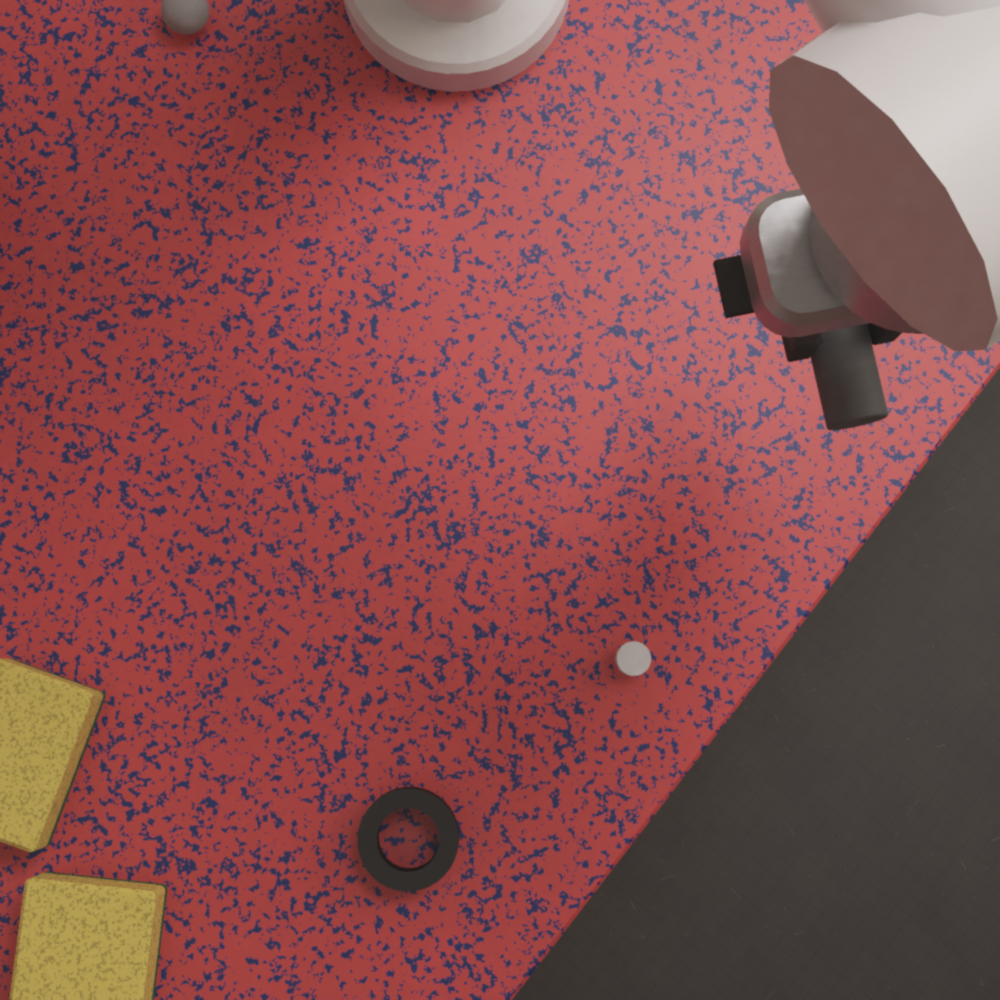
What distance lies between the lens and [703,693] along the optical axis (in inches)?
35.46

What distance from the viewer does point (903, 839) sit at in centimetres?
157.7

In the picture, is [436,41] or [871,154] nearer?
[871,154]

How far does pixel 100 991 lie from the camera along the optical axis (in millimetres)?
849

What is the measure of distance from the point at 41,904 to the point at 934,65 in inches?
24.77

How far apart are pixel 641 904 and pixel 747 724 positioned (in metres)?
0.192

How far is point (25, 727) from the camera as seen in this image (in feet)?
2.837

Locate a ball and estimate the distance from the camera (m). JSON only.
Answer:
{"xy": [185, 15], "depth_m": 0.915}

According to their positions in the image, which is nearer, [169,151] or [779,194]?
[779,194]

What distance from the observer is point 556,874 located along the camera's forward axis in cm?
89.0

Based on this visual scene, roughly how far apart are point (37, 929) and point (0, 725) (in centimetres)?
10.3

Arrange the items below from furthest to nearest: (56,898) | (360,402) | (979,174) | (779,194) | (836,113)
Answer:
(360,402) → (56,898) → (779,194) → (836,113) → (979,174)

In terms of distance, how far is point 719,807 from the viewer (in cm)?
158.0

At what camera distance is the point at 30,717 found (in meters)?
0.865

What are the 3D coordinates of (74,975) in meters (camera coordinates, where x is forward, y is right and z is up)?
(0.850, -0.212, -0.237)

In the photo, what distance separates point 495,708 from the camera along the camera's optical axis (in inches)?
35.40

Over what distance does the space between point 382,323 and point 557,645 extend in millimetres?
197

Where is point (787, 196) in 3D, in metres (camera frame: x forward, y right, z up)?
(0.597, 0.101, 0.106)
